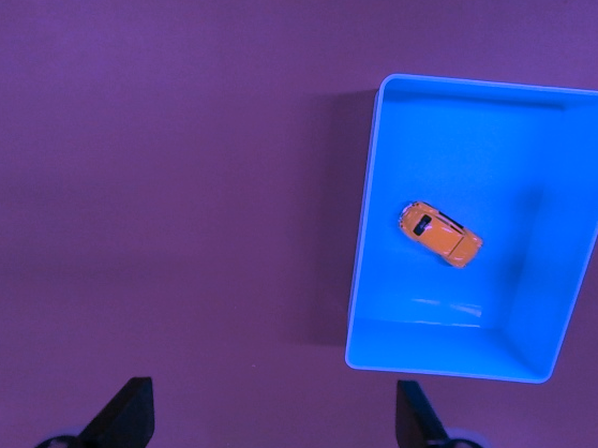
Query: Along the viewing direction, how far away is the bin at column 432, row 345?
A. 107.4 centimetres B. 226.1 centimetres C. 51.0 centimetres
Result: C. 51.0 centimetres
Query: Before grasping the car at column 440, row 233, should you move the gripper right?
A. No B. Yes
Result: B. Yes
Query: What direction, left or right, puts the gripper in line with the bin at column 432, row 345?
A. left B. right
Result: B. right
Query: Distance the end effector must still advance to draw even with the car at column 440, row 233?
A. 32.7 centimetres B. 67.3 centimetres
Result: A. 32.7 centimetres
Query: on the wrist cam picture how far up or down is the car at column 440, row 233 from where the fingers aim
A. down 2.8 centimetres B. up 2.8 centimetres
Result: B. up 2.8 centimetres
